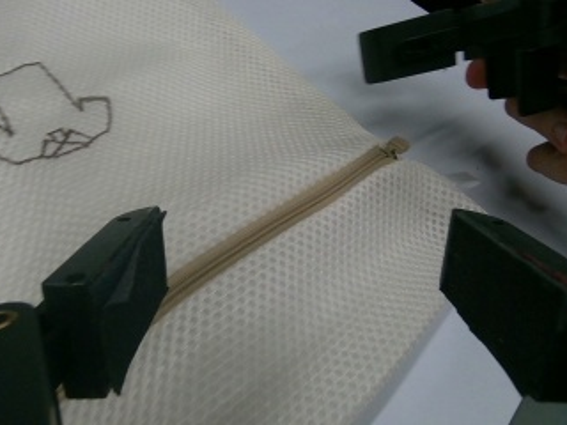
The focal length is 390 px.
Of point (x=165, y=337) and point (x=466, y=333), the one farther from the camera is point (x=466, y=333).
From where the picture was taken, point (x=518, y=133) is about 31.2cm away.
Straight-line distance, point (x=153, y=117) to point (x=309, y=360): 14.5cm.
